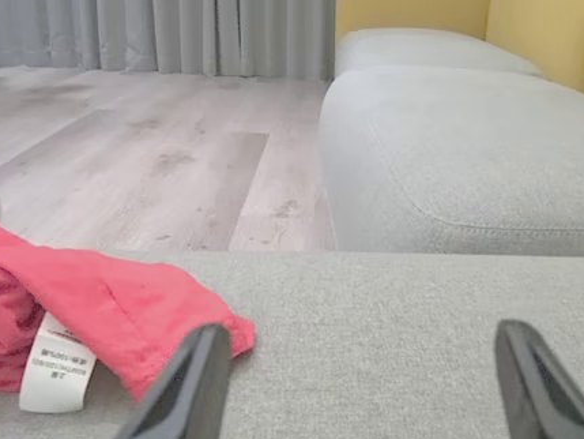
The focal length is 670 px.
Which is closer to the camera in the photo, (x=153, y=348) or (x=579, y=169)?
(x=153, y=348)

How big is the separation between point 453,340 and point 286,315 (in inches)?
3.64

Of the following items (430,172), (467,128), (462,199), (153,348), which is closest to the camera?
(153,348)

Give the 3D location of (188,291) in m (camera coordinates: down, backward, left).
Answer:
(0.036, -0.333, 0.050)

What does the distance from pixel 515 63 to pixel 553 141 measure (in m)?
1.204

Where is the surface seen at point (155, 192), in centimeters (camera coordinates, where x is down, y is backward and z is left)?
(-6.5, -180.4, 35.2)

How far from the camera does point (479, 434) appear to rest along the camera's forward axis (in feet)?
0.862

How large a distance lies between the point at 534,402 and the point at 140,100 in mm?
3063

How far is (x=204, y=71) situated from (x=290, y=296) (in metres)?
3.524

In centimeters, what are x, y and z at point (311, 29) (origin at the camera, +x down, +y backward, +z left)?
(-101.2, -370.0, -11.3)

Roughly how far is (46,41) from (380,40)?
2.156 metres

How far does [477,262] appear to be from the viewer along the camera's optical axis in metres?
0.454

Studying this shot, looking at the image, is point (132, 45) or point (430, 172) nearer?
point (430, 172)

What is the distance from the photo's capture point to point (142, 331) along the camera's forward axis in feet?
0.973

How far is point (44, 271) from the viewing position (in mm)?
299

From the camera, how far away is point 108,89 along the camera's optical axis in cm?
324.8

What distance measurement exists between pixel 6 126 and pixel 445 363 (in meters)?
2.444

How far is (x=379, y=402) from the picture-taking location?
0.933ft

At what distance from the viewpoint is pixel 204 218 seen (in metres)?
1.628

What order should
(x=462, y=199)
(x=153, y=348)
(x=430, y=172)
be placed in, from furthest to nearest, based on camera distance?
(x=430, y=172) > (x=462, y=199) > (x=153, y=348)

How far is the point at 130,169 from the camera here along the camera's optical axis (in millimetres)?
1996

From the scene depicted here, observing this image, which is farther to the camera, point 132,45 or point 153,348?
point 132,45

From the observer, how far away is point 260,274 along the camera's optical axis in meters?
0.428
